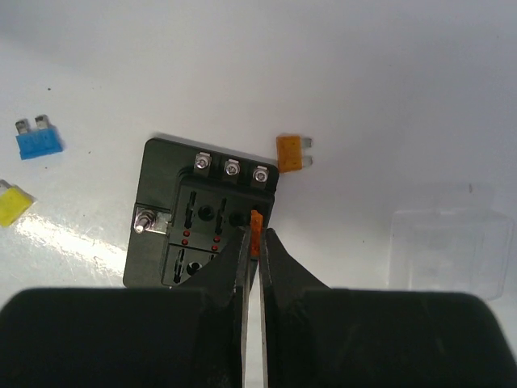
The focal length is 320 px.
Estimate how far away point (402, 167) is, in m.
0.176
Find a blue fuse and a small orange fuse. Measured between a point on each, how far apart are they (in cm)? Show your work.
Blue fuse: at (40, 141), depth ~ 15.7 cm
Small orange fuse: at (292, 145), depth ~ 16.7 cm
Offset in the image plane ~ 12.6 cm
Depth offset = 16.7 - 15.7 = 1.0 cm
Total distance = sqrt(offset in the image plane**2 + depth offset**2) = sqrt(12.6**2 + 1.0**2) = 12.6 cm
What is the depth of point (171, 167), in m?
0.162
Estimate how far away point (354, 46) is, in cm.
15.9
